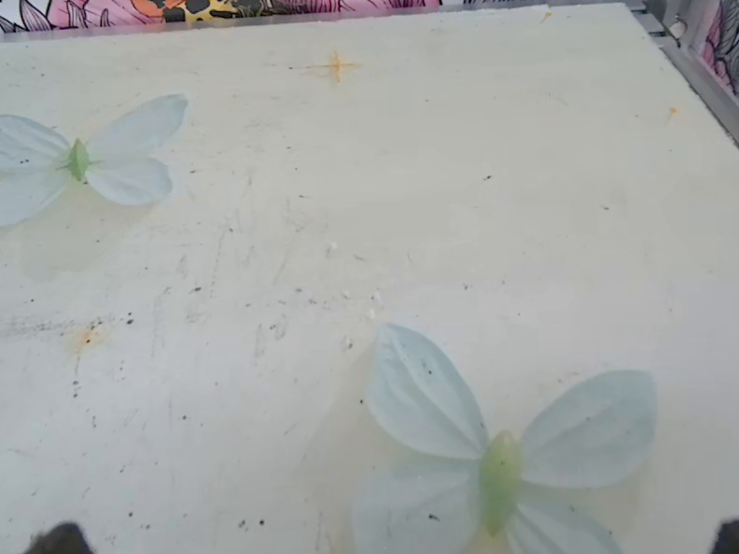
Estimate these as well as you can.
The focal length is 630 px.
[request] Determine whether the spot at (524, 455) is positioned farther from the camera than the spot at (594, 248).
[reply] no
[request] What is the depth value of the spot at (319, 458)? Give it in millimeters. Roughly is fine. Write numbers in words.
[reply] two hundred twenty-one millimetres
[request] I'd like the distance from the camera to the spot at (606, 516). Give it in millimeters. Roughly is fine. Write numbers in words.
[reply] two hundred six millimetres
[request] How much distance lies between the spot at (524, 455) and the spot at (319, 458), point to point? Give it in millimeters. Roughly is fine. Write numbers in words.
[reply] seventy millimetres
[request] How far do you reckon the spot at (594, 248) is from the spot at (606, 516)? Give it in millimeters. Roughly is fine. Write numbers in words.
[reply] one hundred nine millimetres
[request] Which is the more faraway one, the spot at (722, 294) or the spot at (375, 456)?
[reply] the spot at (722, 294)
